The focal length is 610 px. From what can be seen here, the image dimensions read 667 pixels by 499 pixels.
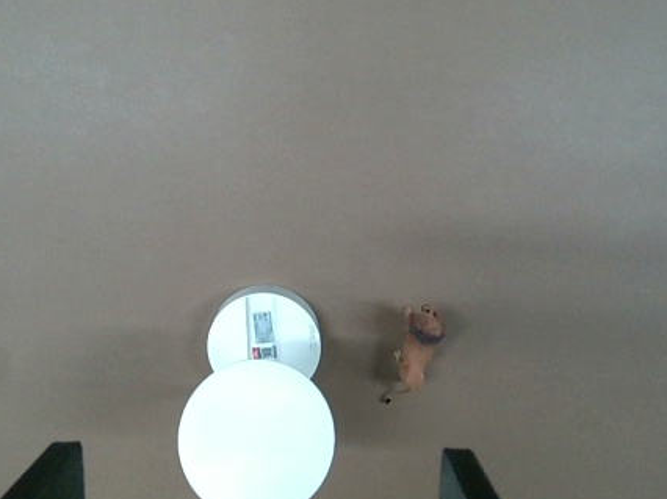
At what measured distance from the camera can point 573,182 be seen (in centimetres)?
65.2

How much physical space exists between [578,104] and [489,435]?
1.226 feet

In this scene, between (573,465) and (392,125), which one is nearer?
(392,125)

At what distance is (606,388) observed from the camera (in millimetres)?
694

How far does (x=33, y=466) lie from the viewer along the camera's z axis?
13.1 centimetres

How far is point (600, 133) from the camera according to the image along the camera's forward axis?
64.5 centimetres

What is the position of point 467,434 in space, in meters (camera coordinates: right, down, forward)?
(0.151, 0.209, 0.693)

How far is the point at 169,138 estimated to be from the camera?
616 millimetres

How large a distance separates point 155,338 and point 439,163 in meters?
0.356

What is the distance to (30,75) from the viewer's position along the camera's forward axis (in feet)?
1.953

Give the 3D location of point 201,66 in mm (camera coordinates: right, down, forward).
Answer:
(-133, -185, 605)

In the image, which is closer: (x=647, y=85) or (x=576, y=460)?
(x=647, y=85)

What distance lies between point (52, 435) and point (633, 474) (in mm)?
666

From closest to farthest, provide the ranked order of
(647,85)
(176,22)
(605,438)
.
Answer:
1. (176,22)
2. (647,85)
3. (605,438)

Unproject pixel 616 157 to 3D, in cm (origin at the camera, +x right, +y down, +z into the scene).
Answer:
(29.5, -9.7, 65.0)

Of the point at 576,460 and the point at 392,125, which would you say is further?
the point at 576,460

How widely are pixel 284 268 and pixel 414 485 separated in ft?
0.969

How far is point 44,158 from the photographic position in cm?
61.0

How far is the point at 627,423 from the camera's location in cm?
70.2

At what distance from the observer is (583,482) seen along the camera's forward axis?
0.711m

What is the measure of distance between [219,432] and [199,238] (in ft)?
0.801

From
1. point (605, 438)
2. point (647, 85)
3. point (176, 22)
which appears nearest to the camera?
point (176, 22)

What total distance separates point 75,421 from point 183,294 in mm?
193
